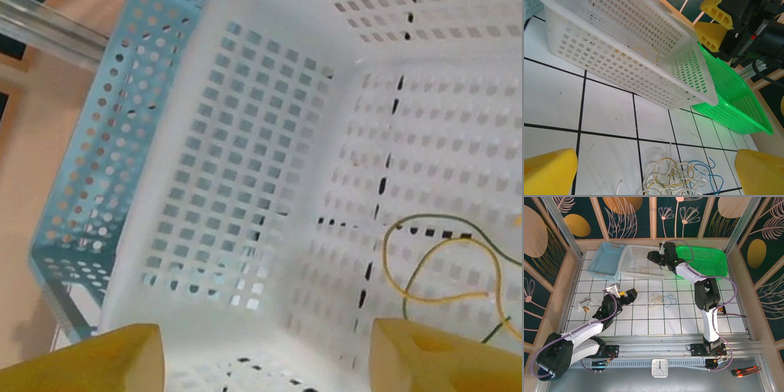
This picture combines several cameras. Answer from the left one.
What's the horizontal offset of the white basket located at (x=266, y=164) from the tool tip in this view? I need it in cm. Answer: right by 0.6cm
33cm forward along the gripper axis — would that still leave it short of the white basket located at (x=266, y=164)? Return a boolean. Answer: false
